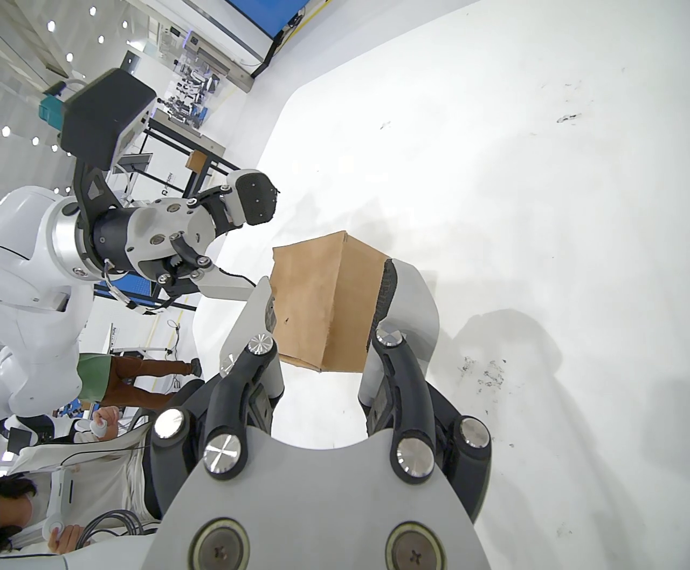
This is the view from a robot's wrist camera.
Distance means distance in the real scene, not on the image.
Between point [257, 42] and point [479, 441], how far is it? Around 4.332 meters.
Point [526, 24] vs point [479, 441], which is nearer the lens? Point [479, 441].
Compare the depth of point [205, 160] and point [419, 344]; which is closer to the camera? Point [419, 344].
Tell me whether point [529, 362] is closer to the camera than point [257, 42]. Yes.
